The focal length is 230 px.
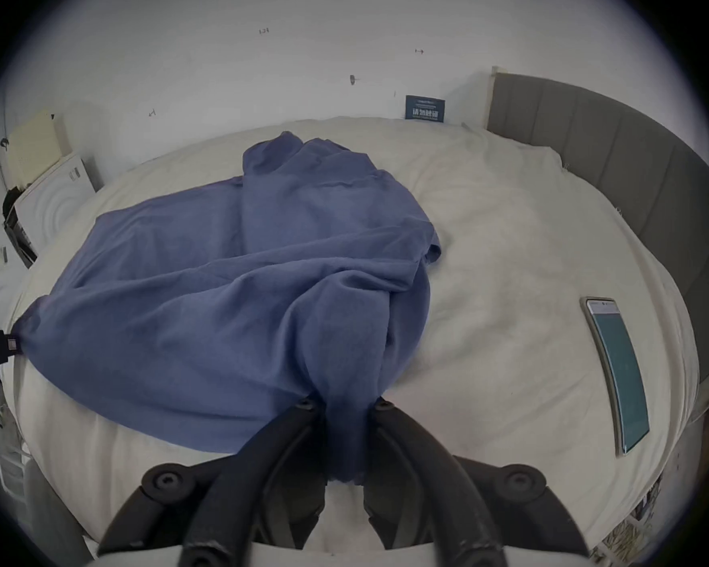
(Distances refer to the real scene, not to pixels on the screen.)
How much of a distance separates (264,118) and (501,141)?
90.4cm

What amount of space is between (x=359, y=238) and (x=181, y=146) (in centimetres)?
124.2

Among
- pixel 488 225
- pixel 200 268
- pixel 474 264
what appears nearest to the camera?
pixel 200 268

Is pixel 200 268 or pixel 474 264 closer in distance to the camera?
pixel 200 268

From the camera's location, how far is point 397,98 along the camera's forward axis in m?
0.744

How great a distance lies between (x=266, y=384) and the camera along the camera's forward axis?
10.7 cm

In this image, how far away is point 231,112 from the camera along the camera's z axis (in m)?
0.721

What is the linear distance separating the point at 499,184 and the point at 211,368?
15.96 inches

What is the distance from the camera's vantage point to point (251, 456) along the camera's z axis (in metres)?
0.051

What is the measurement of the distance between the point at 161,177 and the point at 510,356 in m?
0.762

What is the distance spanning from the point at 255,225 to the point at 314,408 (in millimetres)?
170

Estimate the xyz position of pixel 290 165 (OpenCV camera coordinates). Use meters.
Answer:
(-0.080, -0.153, 0.262)

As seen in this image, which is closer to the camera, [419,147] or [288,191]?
[288,191]

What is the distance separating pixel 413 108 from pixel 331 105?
34.3cm

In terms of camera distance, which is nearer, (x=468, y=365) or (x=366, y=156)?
(x=468, y=365)

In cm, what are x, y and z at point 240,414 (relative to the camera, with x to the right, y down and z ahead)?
(-6.3, 7.3, 10.3)

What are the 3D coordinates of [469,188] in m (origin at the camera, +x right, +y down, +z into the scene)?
(0.155, -0.127, 0.266)

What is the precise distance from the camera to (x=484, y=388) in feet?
0.387

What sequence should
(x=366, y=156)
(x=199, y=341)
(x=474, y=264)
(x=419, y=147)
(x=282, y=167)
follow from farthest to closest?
(x=419, y=147) > (x=366, y=156) > (x=282, y=167) > (x=474, y=264) > (x=199, y=341)

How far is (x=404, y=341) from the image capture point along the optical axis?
0.127m

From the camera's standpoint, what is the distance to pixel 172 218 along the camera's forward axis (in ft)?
0.733

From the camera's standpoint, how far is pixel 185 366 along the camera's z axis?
10.9 cm

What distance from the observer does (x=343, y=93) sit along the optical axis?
72.6 cm
